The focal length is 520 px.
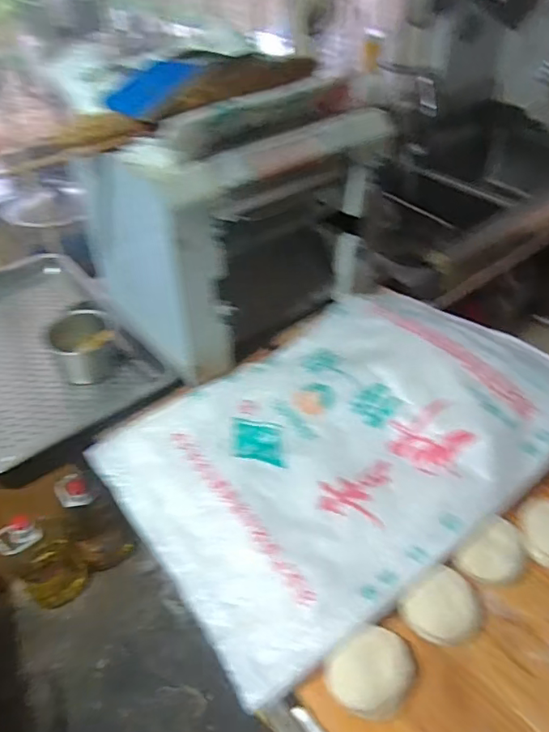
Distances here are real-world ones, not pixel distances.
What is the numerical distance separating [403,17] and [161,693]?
7.672ft

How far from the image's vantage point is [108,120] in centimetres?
84.4

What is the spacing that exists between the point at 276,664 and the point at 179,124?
29.01 inches

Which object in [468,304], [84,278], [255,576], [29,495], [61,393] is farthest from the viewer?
[468,304]

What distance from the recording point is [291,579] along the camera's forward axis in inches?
27.57

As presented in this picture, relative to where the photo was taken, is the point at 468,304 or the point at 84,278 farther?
the point at 468,304

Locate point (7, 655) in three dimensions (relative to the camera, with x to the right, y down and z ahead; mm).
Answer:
(-715, 776, 1392)

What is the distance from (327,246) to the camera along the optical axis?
3.728 ft

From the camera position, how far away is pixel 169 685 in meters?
1.389

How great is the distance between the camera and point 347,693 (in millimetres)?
614

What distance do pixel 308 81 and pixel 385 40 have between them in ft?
4.117

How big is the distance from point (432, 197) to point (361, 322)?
3.546 ft

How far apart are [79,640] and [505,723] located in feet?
4.120

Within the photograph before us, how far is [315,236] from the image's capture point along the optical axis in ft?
3.698

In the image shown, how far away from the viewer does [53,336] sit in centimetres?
107.6

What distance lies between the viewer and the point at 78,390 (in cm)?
106.8

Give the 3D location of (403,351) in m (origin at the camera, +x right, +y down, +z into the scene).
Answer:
(0.234, -0.027, 0.940)

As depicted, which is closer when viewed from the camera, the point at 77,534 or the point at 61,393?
the point at 61,393

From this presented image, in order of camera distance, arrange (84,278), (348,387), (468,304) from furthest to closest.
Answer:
1. (468,304)
2. (84,278)
3. (348,387)

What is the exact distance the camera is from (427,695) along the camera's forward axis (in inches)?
24.20

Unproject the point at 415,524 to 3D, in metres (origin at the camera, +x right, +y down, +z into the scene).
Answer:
(0.203, 0.228, 0.746)

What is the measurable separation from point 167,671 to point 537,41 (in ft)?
8.161

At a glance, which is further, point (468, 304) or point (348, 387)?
point (468, 304)
